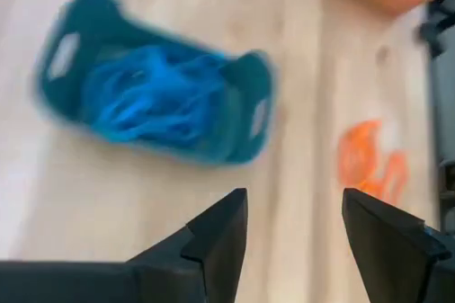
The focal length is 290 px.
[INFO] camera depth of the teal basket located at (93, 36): 22 cm
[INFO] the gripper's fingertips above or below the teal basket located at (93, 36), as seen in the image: below
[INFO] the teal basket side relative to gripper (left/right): left
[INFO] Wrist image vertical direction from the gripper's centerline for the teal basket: up
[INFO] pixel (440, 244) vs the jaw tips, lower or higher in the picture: lower
